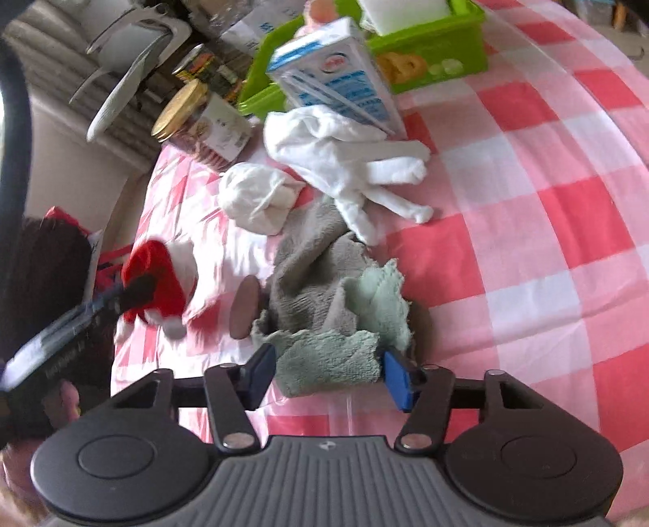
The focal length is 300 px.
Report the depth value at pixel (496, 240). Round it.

0.16 m

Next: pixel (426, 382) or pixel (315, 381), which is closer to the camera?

pixel (426, 382)

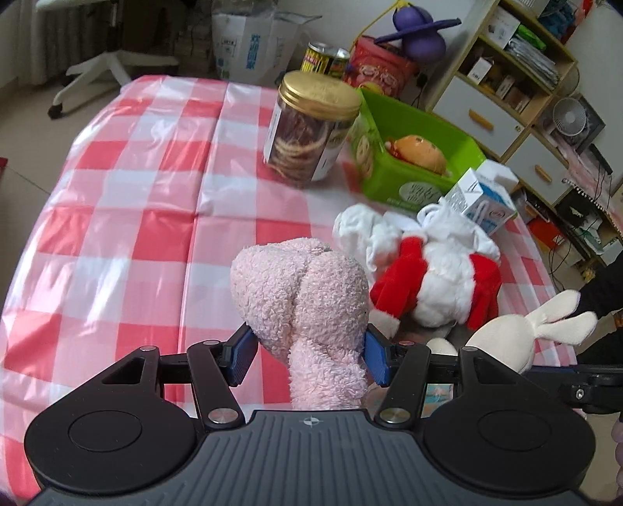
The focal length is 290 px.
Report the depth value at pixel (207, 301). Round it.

0.22 m

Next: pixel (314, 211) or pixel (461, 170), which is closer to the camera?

pixel (314, 211)

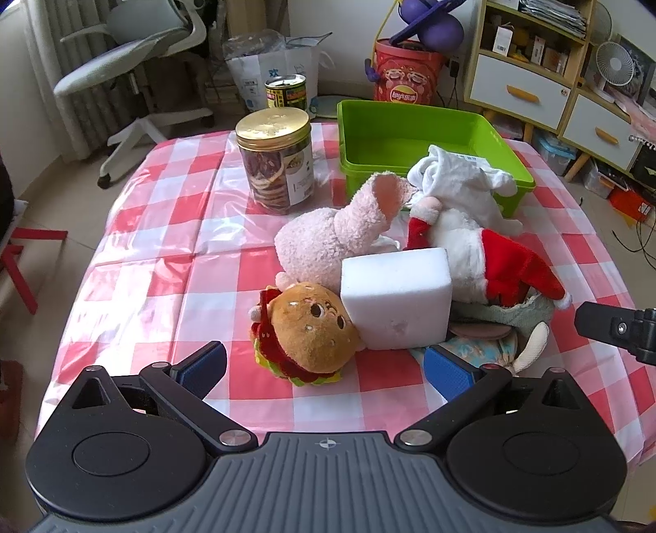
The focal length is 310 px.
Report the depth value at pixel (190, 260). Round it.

0.33 m

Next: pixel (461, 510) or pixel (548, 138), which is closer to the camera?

pixel (461, 510)

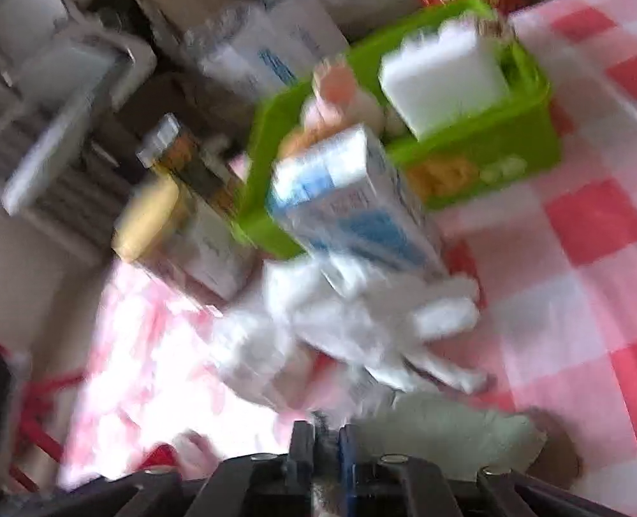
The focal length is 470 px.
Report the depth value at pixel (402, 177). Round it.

0.27 m

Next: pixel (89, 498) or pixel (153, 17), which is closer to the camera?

pixel (89, 498)

